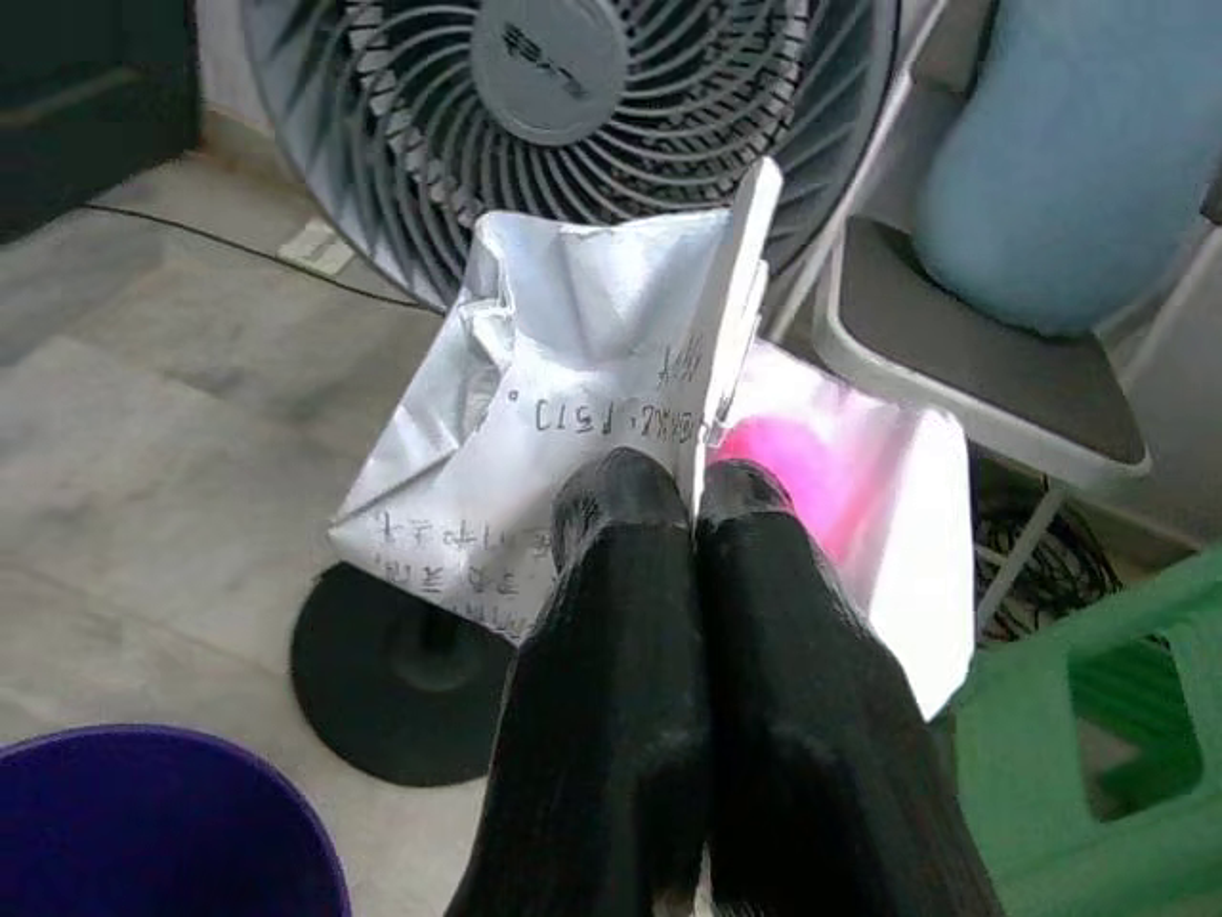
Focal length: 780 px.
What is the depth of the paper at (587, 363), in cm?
13.3
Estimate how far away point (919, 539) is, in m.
0.115
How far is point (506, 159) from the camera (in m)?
0.346
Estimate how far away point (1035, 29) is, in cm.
81.5
